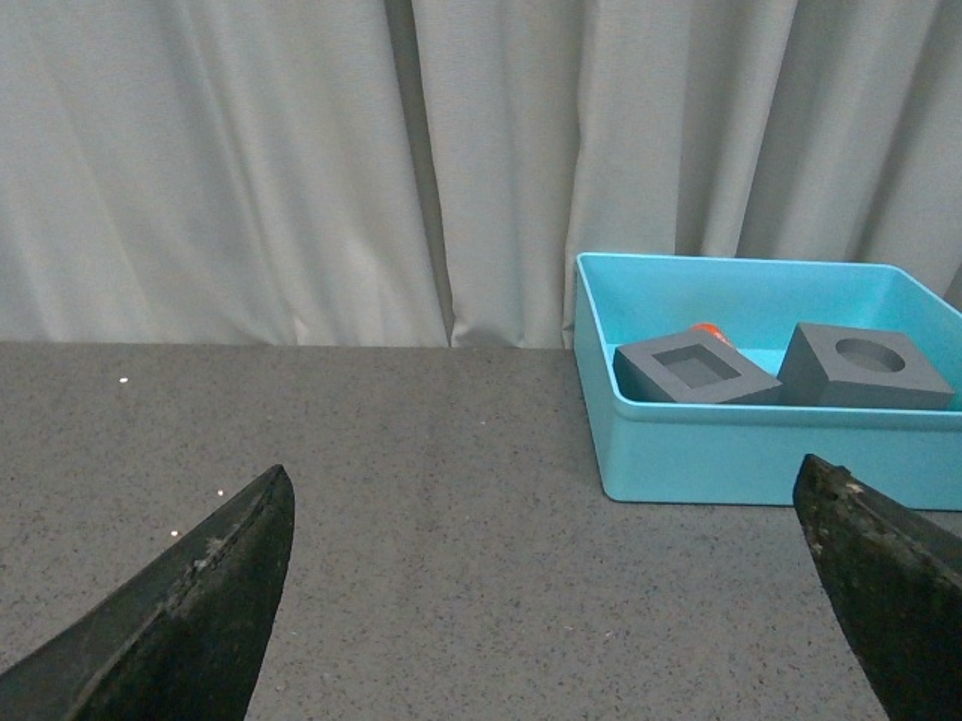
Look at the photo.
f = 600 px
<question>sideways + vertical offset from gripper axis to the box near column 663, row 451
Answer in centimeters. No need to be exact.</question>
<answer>You'd move 12cm to the right and 19cm down.</answer>
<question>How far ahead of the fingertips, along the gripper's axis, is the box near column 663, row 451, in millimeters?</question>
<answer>252mm more.</answer>
